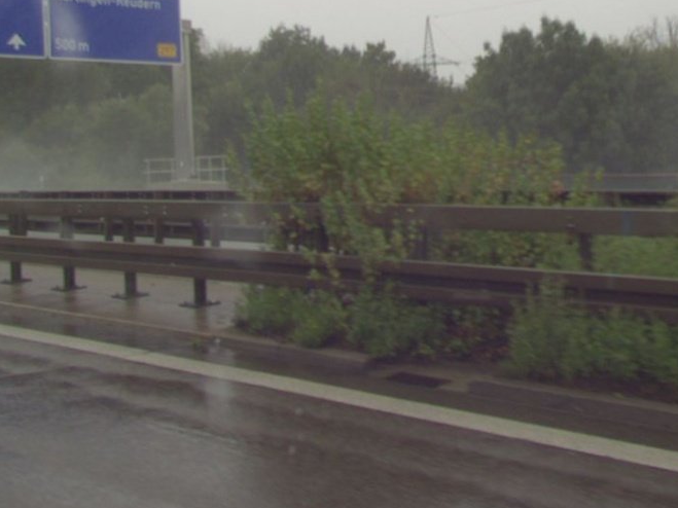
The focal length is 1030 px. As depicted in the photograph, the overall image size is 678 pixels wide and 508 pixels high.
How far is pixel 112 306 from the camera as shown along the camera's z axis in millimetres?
11198

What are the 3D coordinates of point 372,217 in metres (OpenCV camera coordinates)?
(0.30, -0.30, 8.50)

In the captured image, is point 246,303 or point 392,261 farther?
point 246,303

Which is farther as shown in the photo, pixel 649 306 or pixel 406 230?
pixel 406 230

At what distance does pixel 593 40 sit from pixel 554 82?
3.06 meters

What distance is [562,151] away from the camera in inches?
387

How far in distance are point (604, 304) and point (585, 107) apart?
1772 inches

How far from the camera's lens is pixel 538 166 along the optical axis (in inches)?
383

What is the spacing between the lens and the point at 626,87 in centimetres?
5057

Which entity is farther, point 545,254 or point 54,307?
point 54,307

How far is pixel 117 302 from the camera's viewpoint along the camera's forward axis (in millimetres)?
11499

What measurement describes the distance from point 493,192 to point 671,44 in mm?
53108

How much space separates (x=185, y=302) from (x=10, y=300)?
2.39 metres

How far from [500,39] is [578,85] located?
575cm

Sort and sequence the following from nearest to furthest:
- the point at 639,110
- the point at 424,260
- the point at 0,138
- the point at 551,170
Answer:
the point at 424,260 < the point at 551,170 < the point at 639,110 < the point at 0,138

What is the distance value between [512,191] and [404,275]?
2.23 meters

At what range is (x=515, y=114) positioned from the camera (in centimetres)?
4997

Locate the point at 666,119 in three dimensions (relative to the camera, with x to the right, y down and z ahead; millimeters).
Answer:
(17190, -6813, 52225)

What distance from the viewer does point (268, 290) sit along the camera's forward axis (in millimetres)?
9513

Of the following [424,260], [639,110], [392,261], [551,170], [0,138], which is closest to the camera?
[392,261]

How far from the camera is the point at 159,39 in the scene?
46.2 meters

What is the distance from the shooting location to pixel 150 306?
10.9m

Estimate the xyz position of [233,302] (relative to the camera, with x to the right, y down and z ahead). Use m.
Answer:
(-1.08, 0.48, 10.92)
